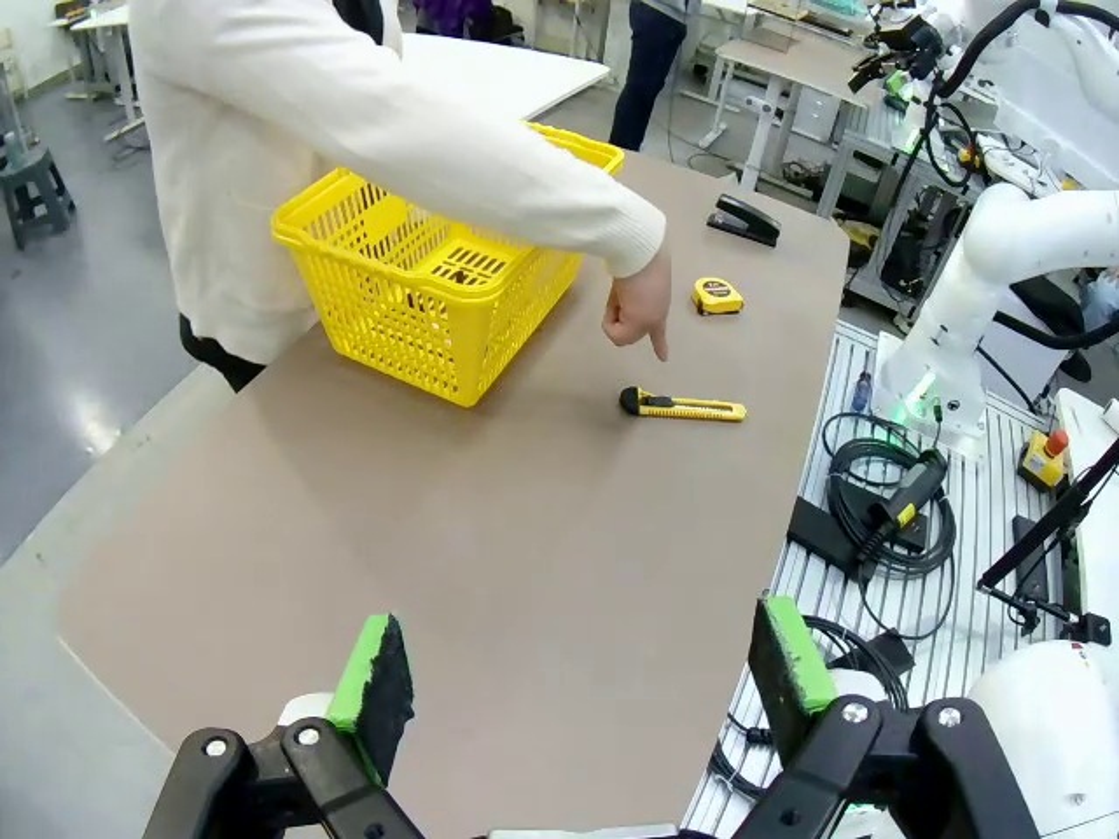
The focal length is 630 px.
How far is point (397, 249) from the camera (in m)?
0.756
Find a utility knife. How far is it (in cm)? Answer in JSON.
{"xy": [684, 408], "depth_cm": 69.0}
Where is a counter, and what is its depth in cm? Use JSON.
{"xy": [437, 523], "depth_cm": 57.9}
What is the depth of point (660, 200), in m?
1.019
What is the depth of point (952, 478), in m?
0.865
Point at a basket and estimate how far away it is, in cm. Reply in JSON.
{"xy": [420, 291], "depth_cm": 51.1}
